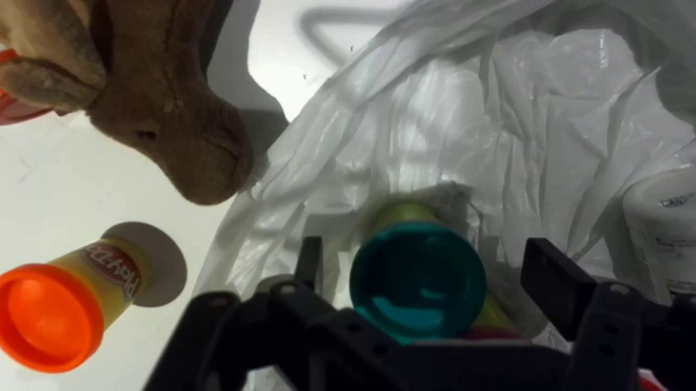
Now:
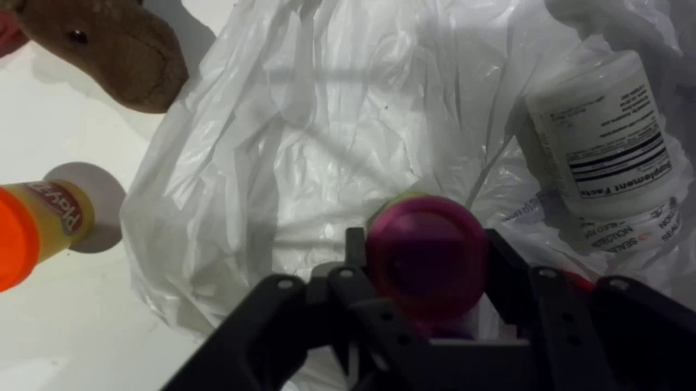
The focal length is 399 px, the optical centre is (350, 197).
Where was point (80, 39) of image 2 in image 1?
[149, 134]
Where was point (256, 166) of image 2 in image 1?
hidden
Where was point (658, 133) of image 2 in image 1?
out of view
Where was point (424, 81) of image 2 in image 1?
[506, 170]
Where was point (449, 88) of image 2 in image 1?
[534, 179]
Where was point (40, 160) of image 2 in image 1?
[100, 217]
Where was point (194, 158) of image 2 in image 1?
[258, 248]
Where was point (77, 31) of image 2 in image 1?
[146, 130]
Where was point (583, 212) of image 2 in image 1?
hidden
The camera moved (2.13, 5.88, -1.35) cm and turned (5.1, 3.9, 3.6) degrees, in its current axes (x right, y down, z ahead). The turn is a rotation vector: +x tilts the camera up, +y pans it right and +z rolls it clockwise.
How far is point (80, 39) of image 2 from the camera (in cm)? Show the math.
Same point in image 1: (149, 134)
Lens distortion: small
Corrected for the turn = (149, 134) rotated by (-5.1, -3.9, -3.6) degrees = (113, 182)
Parallax in y = 182 - 39 = 143 px
Pixels from centre = 182 - 197 = -15 px
Depth = (focal length * move down - pixels from centre * move ahead) / parallax = (399 * 5.88 - (-15) * (-1.35)) / 143 = (2346.12 - 20.25) / 143 = 2325.87 / 143 = 16.3 cm
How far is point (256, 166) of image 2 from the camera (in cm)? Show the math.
Same point in image 1: hidden, so can't triangulate
Depth by eye: about 19.4 cm
